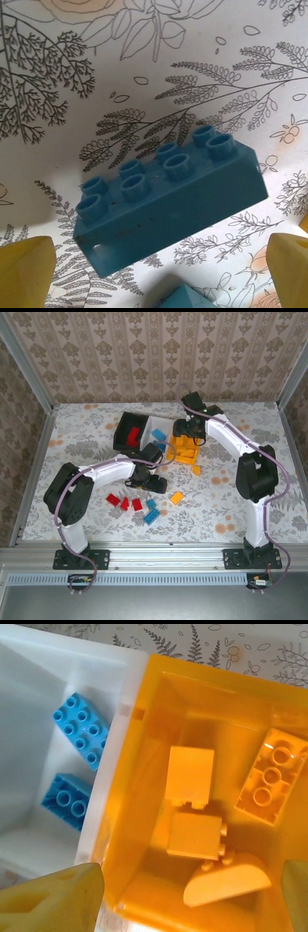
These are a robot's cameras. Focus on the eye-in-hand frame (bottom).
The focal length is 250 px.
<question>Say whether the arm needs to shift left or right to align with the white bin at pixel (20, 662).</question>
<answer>Confirmed: left.</answer>
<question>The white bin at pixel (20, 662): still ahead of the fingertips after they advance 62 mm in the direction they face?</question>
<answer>Yes</answer>
